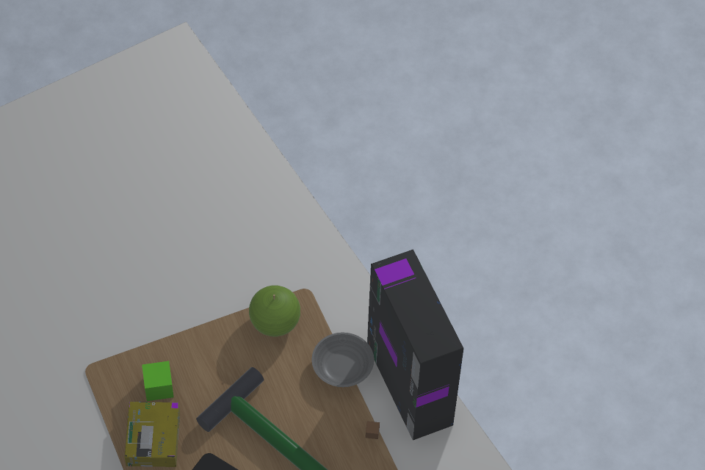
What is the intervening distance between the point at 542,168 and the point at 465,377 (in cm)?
53.7

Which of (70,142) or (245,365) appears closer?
(245,365)

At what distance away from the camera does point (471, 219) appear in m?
3.902

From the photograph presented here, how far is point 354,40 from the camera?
4154mm

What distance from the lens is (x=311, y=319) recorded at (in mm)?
2739

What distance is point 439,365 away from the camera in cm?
247.6

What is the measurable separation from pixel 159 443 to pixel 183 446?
44mm

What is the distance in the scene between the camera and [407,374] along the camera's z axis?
2535 mm

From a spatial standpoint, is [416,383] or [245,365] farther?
[245,365]

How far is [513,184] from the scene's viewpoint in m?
3.952

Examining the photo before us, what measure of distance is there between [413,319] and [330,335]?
244 millimetres

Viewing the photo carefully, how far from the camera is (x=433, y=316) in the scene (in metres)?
2.488

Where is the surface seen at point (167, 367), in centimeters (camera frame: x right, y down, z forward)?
(-26.3, 18.8, 264.8)

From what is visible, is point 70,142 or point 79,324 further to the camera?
point 70,142

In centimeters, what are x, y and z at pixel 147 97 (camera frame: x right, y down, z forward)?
(-32.3, -21.8, 295.7)

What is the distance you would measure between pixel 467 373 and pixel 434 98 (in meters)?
0.682

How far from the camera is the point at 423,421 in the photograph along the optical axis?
2599 millimetres

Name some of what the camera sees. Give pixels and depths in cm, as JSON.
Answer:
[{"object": "hammer", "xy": [255, 420], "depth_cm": 262.1}, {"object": "box", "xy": [413, 344], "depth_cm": 246.4}]
